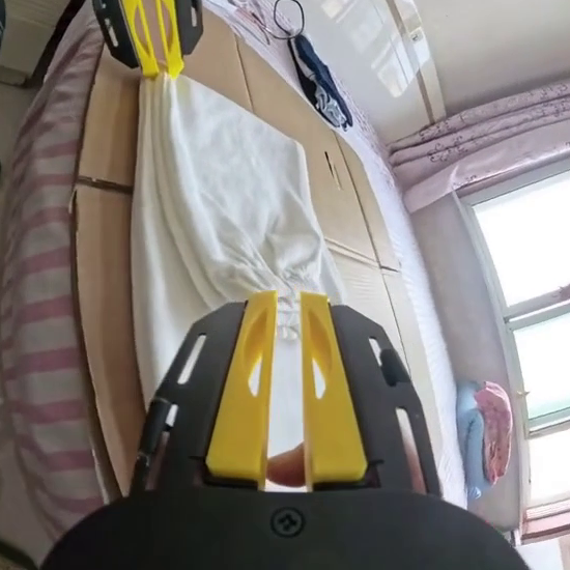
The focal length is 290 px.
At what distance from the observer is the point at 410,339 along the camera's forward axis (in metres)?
1.19

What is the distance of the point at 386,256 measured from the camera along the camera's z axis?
1.26 metres

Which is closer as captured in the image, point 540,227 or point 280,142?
point 280,142

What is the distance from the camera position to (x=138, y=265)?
10.67 inches

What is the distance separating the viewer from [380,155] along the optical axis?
8.324 ft

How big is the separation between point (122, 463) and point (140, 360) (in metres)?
0.10

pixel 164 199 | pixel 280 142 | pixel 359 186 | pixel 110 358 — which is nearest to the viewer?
pixel 110 358

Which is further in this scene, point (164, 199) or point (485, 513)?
point (485, 513)

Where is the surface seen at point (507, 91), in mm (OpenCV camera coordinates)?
(2602, -2319, 2394)

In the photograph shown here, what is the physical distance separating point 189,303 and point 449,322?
3.23m

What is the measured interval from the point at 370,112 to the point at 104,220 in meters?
2.90

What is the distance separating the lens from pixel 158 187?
1.011ft

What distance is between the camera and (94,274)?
0.24 m

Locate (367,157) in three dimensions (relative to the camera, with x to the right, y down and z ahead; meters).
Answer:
(0.589, -0.920, 1.929)

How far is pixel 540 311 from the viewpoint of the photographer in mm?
2604

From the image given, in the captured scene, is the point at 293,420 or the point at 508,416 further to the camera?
the point at 508,416

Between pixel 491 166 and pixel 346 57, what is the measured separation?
1941 millimetres

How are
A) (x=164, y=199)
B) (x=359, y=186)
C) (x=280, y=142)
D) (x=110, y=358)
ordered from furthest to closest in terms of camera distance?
(x=359, y=186) > (x=280, y=142) > (x=164, y=199) > (x=110, y=358)

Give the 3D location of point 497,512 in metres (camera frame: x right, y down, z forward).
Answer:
(2.553, 2.649, 2.200)

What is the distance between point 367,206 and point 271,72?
725 mm

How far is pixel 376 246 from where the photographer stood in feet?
3.88

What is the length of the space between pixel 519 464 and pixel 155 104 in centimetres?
408.7

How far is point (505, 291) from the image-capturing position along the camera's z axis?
2.85 meters
